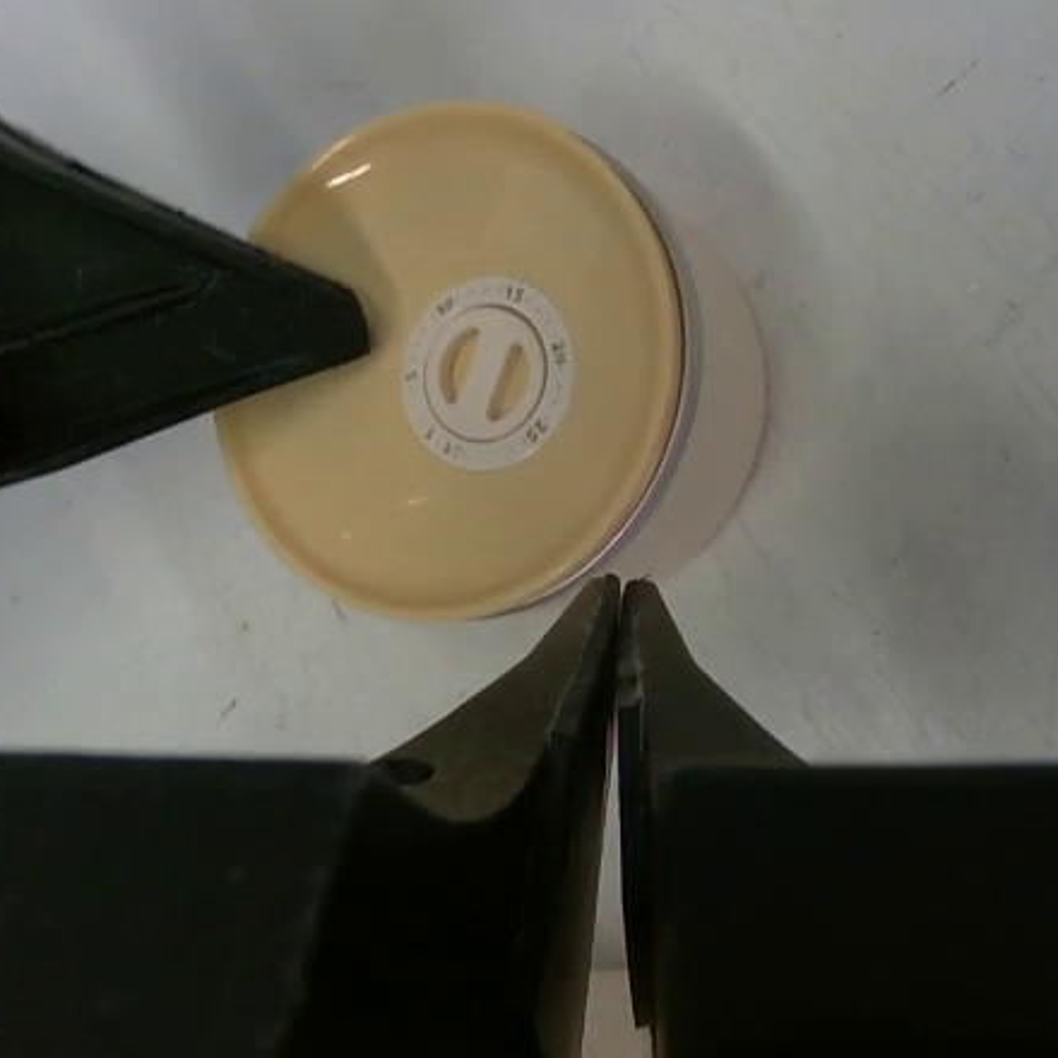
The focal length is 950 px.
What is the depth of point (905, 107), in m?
0.242
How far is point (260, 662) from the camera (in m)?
0.317
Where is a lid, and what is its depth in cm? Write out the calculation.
Location: (448, 474)
Opposite edges: (407, 614), (506, 109)
Apparent size = sqrt((506 - 407)^2 + (614 - 109)^2) = 515 px
Actual size ≈ 11.1 cm
Distance = focal length * actual size / apparent size = 950 * 11.1 / 515 = 20.5 cm
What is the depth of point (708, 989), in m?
0.030
